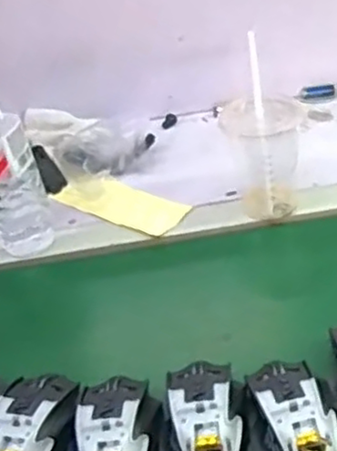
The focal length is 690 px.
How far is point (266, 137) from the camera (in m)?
0.74
